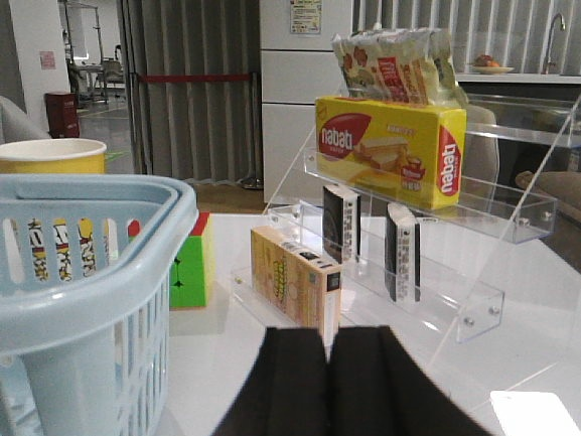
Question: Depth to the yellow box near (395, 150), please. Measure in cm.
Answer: It's 49.4 centimeters away.

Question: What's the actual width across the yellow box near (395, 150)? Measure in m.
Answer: I'd say 0.094 meters.

